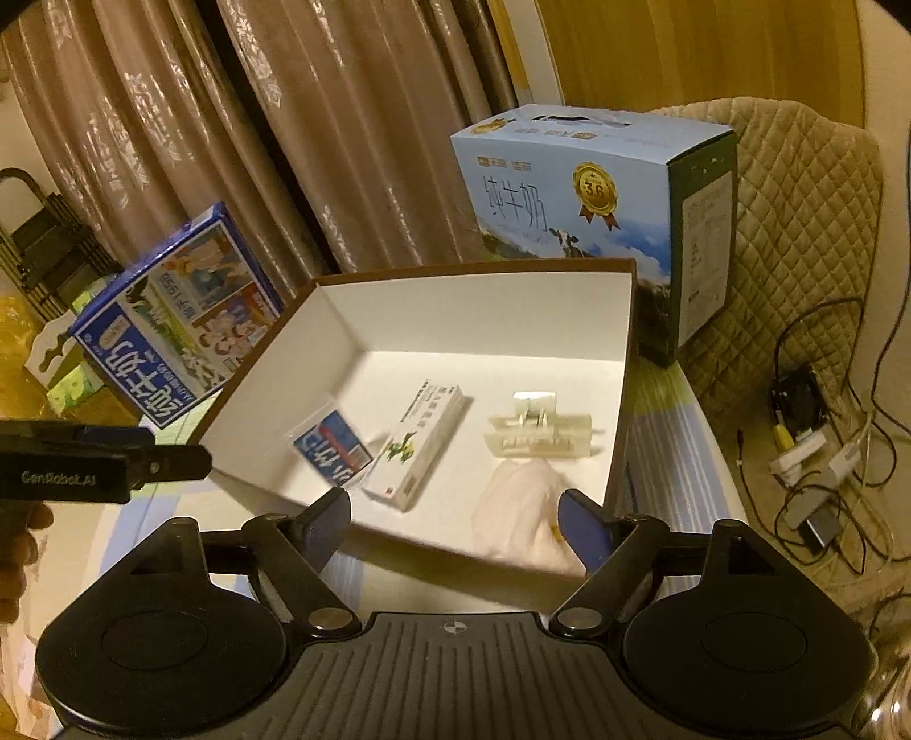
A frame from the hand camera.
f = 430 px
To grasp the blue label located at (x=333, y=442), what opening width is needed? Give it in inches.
1.9 inches.

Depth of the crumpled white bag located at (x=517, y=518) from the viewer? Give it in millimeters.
285 millimeters.

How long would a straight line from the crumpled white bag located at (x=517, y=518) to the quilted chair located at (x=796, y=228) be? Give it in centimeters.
54.8 centimeters.

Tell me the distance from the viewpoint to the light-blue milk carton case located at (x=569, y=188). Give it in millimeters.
327 millimeters.

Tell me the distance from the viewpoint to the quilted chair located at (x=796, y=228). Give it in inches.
16.3 inches.

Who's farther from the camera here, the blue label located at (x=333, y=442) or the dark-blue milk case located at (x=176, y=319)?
The dark-blue milk case.

